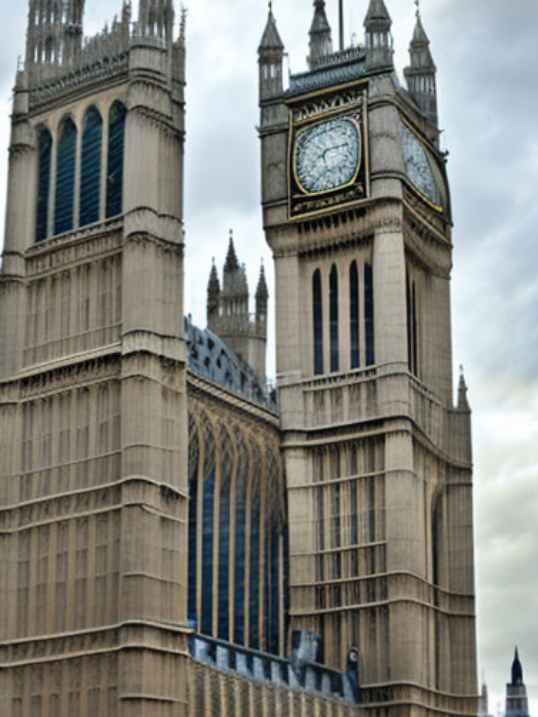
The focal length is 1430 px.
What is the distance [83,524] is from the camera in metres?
54.2

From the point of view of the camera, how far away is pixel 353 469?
67.1 m

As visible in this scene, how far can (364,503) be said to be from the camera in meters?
66.2

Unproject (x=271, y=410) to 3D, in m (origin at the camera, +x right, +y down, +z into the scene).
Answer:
(0.14, 2.48, 68.02)

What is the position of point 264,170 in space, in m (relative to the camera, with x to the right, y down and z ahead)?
(-0.22, -9.62, 73.74)

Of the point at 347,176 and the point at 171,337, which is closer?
the point at 171,337

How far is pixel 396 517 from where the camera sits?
64614mm

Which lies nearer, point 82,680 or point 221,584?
point 82,680

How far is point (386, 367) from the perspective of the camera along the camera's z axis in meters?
67.3

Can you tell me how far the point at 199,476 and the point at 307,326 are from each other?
12.5 metres

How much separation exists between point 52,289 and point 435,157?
2582 cm

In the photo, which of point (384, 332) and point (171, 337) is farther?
point (384, 332)

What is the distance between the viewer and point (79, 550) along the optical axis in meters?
54.0

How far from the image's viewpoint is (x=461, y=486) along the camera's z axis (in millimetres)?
71852

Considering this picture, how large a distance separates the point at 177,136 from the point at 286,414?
1599 centimetres

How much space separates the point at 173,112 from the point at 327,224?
13.9 m

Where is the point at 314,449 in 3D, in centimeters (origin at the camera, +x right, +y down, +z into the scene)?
(219, 433, 6817)

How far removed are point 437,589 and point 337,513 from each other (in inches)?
260

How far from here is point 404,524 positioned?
211ft

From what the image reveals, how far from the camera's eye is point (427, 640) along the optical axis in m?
65.7

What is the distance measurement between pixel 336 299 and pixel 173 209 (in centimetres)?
1530
